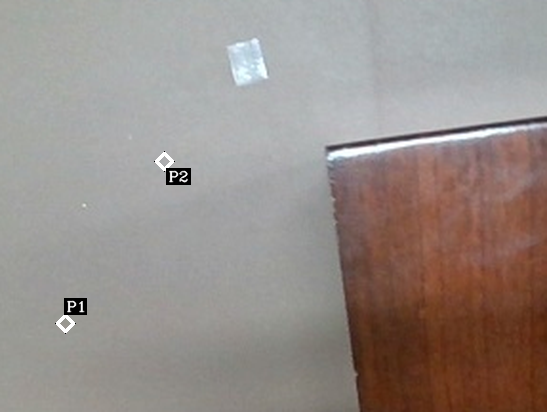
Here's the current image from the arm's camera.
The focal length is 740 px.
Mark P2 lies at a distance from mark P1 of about 0.153 meters.
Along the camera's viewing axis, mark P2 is 0.581 meters out.
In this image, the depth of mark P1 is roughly 0.596 meters.
